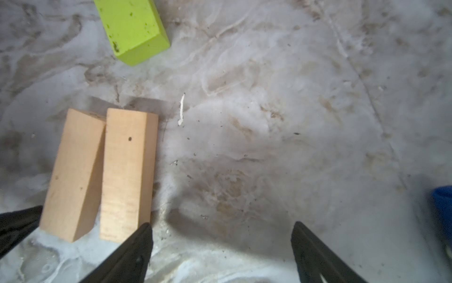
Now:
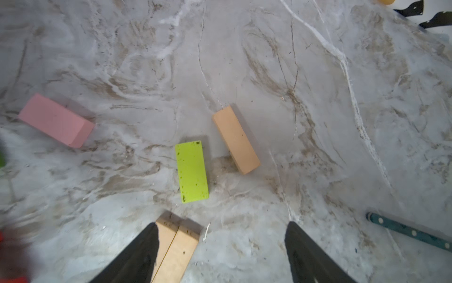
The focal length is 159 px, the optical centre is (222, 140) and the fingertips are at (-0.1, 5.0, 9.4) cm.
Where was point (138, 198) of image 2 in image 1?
[65, 83]
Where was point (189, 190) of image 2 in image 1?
[121, 30]
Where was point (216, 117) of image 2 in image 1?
out of view
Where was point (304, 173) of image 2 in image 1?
out of view
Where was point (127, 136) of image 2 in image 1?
out of view
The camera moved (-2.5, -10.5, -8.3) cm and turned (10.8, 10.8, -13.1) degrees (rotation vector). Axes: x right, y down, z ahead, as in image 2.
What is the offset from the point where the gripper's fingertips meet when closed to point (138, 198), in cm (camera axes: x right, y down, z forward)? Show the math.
In image 1: (65, 83)
Lens distortion: small
With the camera's turn undone = (65, 83) rotated by (-10.8, -10.8, 13.1) degrees = (27, 64)
Parallax in y = 64 - 198 = -134 px
Pixels from centre = 64 - 140 = -76 px
Depth = (focal length × move down - pixels from centre × move ahead) / parallax = (159 × (-10.5) - (-76) × (-8.3)) / (-134) = (-1669.5 - 630.8) / (-134) = -2300.3 / (-134) = 17.2 cm
Right of the camera ≈ -9.1 cm
Down from the camera ≈ 5.9 cm
Offset = (right, down, depth) - fingertips = (-9.1, 5.9, 17.2) - (-0.1, 5.0, 9.4) = (-9.0, 0.9, 7.8) cm
Between the fingers? no
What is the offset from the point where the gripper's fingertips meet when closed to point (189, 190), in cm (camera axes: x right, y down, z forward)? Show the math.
In image 1: (121, 30)
Lens distortion: small
With the camera's turn undone = (121, 30) rotated by (-10.8, -10.8, 13.1) degrees = (116, 37)
Parallax in y = 37 - 190 = -153 px
Pixels from centre = 37 - 140 = -103 px
Depth = (focal length × move down - pixels from centre × move ahead) / parallax = (159 × (-10.5) - (-103) × (-8.3)) / (-153) = (-1669.5 - 854.9) / (-153) = -2524.4 / (-153) = 16.5 cm
Right of the camera ≈ -3.4 cm
Down from the camera ≈ 4.9 cm
Offset = (right, down, depth) - fingertips = (-3.4, 4.9, 16.5) - (-0.1, 5.0, 9.4) = (-3.3, -0.1, 7.1) cm
Between the fingers? no
